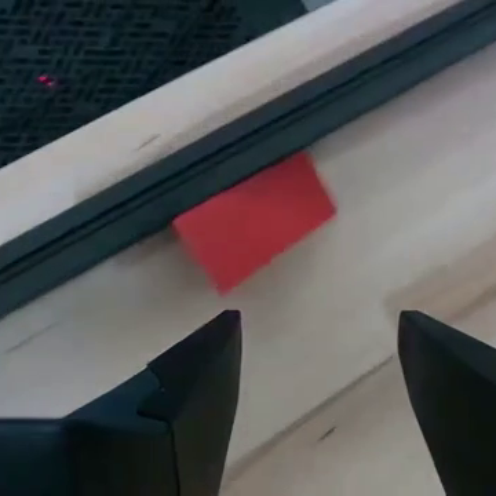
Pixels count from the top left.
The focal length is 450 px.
What move do the gripper fingers need, in their own frame, to reach the red block? No need to be exact.
Left 1 cm; up 1 cm; forward 6 cm.
